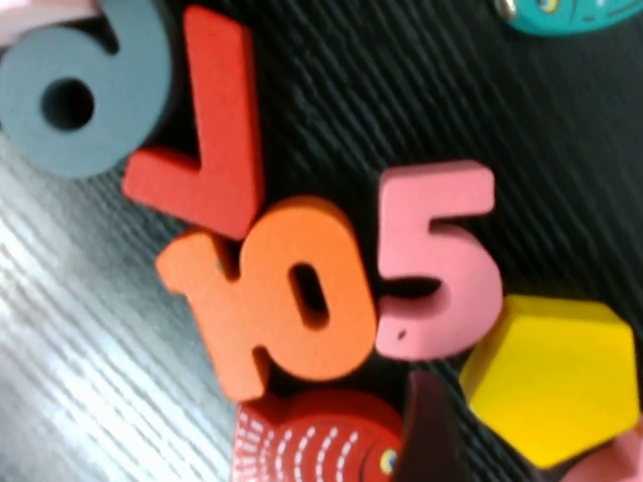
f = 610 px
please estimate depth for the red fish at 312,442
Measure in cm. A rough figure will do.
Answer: 13
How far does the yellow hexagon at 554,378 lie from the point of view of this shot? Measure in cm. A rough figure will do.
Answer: 12
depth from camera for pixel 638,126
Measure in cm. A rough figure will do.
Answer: 12
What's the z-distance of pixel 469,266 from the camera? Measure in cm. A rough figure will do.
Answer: 12
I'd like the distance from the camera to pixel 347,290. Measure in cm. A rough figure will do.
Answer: 12
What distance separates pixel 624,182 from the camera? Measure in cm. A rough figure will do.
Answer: 12
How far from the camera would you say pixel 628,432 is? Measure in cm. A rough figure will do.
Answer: 13
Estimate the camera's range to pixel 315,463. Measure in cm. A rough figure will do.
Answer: 13
